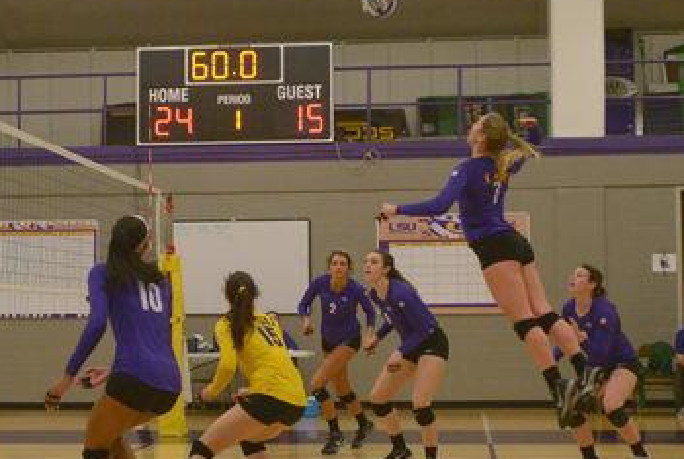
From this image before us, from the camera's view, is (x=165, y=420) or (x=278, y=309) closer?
(x=165, y=420)

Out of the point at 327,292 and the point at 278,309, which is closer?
the point at 327,292

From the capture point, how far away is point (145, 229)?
6090 mm

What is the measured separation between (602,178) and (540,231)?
3.32 ft

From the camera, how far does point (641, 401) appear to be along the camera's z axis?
1645 cm

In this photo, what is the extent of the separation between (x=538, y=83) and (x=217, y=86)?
820 centimetres

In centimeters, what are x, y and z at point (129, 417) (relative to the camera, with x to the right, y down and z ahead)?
(-96, 85, 594)

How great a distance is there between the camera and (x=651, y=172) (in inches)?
664

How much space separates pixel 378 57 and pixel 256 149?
212 inches

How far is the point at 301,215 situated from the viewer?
55.6 ft

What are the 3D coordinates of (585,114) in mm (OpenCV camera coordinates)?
(3136, -1494, 17489)

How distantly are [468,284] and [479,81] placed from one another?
5.49 m

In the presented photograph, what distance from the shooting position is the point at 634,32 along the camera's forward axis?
2189cm

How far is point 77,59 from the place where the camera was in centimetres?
2186

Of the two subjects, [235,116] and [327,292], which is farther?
[235,116]

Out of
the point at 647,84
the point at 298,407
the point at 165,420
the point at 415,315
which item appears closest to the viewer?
the point at 298,407

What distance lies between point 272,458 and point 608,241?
7514 millimetres

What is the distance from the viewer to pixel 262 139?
14575 millimetres

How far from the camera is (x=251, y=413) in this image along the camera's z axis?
6553 millimetres

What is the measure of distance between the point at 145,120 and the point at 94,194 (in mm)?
2640

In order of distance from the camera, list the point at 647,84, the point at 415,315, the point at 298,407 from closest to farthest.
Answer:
the point at 298,407 → the point at 415,315 → the point at 647,84

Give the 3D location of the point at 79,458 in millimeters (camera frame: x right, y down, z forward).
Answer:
(-2114, 1843, 10557)

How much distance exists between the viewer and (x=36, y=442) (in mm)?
12028
